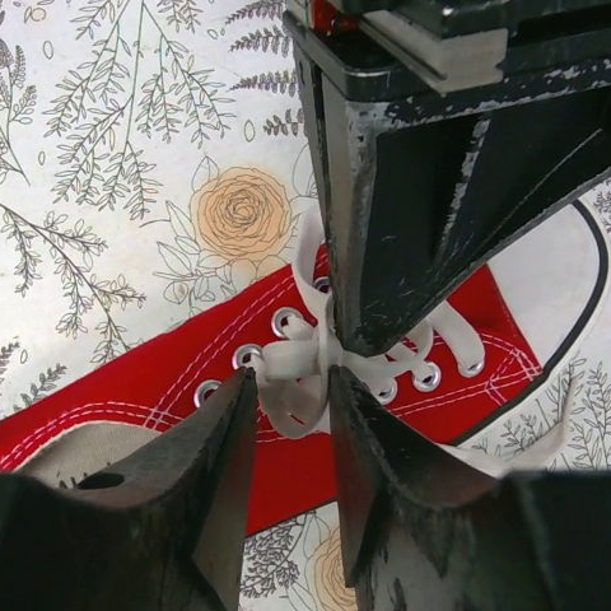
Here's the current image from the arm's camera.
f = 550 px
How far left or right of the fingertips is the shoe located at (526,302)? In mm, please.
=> right: 78 millimeters
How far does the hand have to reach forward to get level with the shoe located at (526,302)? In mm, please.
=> 38 millimeters
